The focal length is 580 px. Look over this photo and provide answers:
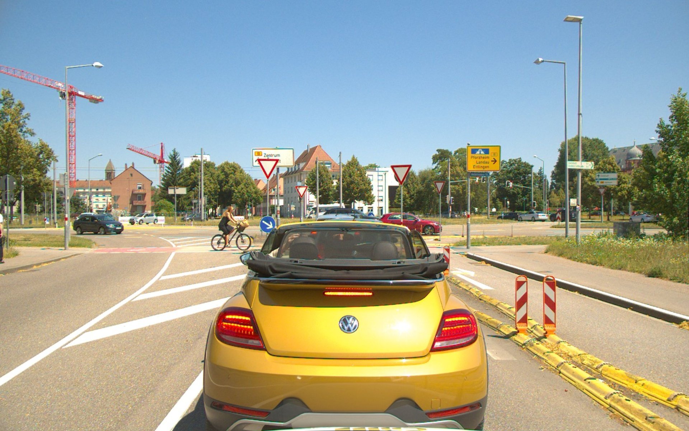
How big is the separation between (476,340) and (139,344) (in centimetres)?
471

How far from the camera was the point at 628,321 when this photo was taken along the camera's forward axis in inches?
336

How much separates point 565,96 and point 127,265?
25438mm

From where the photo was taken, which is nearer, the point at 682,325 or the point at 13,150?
the point at 682,325

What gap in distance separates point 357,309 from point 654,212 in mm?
24321

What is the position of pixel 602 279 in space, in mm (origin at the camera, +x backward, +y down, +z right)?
(-12635, 1406, 5496)

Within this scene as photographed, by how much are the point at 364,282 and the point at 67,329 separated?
20.0ft

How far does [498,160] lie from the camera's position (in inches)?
1014

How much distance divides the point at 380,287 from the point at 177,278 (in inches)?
465

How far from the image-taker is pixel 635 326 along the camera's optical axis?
824 cm

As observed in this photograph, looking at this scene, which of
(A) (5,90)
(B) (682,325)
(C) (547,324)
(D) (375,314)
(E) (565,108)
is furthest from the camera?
(A) (5,90)

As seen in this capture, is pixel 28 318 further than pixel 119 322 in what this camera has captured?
Yes

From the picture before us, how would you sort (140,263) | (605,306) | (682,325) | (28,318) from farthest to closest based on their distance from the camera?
(140,263), (605,306), (28,318), (682,325)

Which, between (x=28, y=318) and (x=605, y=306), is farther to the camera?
(x=605, y=306)

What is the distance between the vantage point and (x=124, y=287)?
12684 millimetres

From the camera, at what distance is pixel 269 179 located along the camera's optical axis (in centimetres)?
2138

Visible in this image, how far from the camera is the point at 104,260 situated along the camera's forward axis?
20.5 meters

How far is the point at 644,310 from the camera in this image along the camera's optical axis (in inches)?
374

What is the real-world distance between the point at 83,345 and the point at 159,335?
2.91 feet

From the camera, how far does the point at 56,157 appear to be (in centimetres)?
3779

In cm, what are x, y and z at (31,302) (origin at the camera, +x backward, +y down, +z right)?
(-1070, 160, -588)

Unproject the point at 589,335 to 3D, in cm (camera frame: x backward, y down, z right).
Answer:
(-752, 153, 310)

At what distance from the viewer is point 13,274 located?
1692 cm
